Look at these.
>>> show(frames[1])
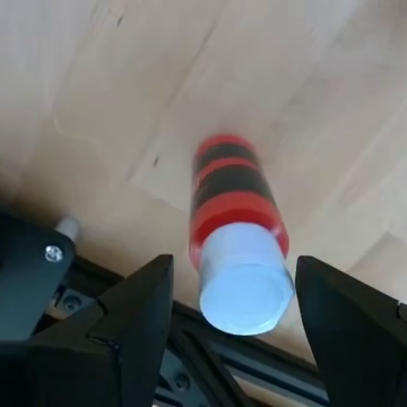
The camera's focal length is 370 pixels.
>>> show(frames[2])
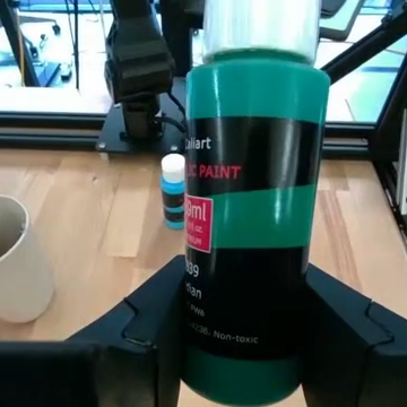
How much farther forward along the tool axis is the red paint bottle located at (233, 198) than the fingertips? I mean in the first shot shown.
1.7 cm

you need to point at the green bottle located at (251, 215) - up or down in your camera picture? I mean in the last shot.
Up

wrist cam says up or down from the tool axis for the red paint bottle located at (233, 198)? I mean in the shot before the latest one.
Up

